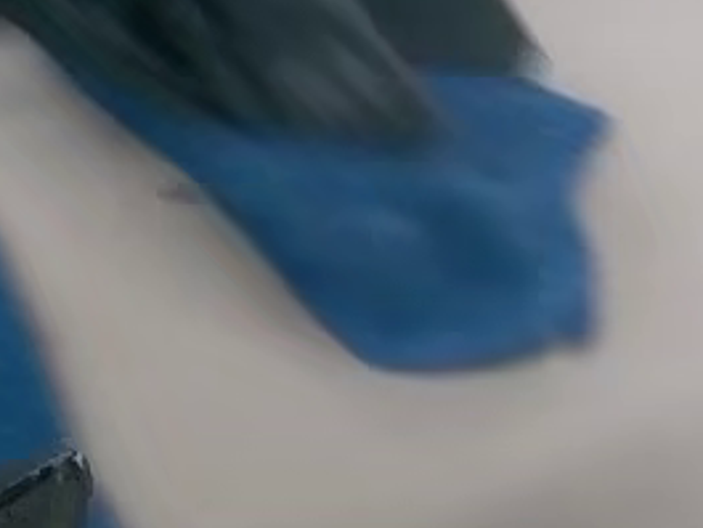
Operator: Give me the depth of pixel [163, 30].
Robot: 14.0 centimeters.
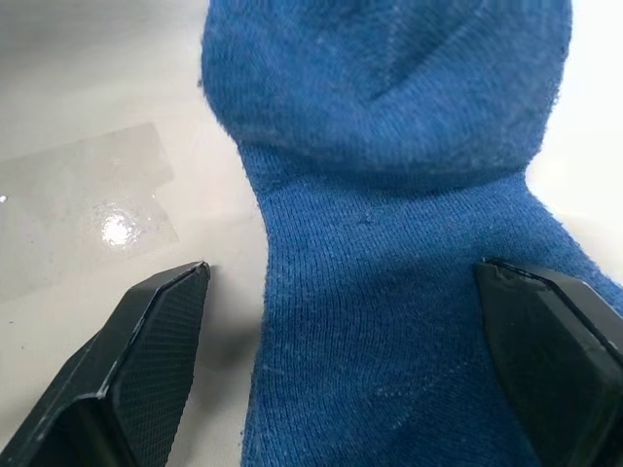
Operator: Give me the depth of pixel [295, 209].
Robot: 9.9 centimeters.
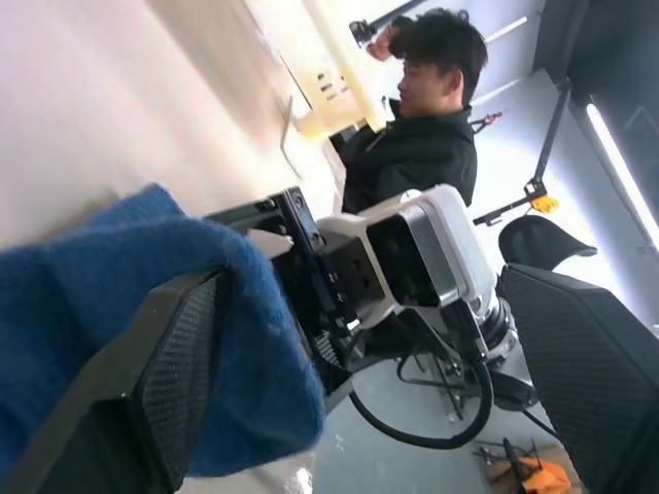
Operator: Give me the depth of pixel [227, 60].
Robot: 34.8 centimeters.
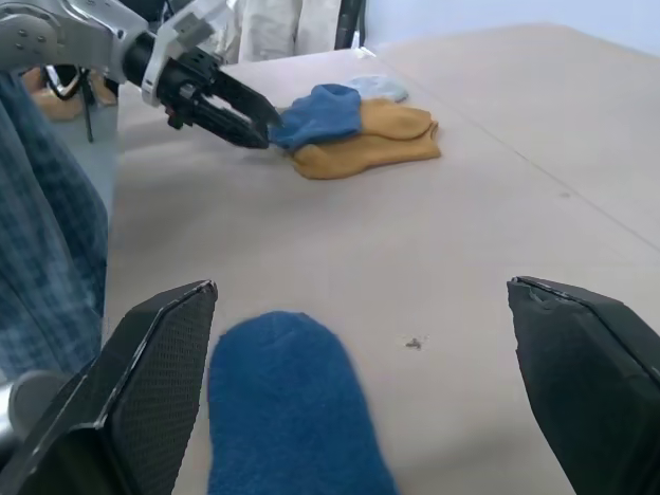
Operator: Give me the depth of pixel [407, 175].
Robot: 39.7 centimeters.
